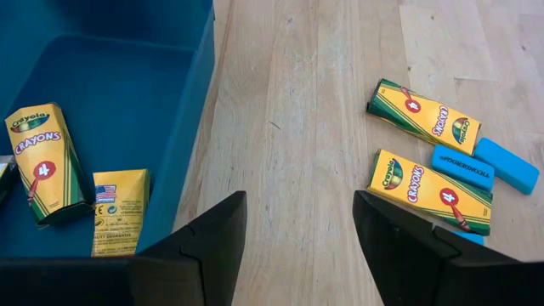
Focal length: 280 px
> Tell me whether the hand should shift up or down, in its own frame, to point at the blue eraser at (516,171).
down
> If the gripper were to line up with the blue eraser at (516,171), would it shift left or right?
right
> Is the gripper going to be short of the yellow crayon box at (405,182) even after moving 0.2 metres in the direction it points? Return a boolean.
false
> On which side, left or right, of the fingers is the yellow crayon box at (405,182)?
right
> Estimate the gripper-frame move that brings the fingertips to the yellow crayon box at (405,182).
right 0.096 metres, down 0.043 metres, forward 0.105 metres
